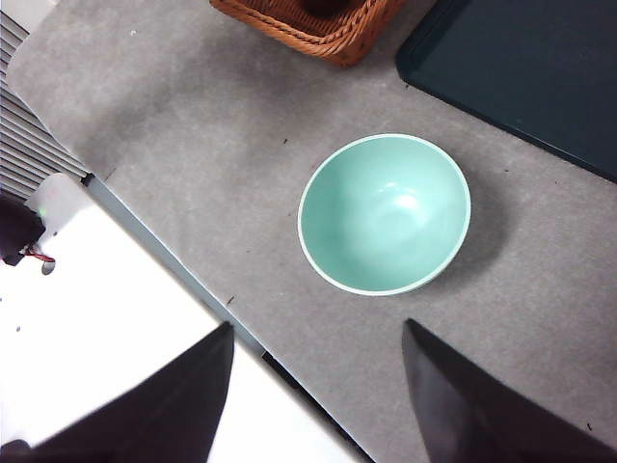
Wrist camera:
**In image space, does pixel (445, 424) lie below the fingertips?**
yes

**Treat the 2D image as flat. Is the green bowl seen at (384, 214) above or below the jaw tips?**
above

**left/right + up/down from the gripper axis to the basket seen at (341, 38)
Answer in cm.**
right: 2.1, then up: 8.9

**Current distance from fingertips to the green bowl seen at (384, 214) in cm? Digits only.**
24.3

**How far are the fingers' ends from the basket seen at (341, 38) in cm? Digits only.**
29.8

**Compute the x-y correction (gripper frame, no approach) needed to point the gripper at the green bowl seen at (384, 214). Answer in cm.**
right: 5.5, then down: 4.5

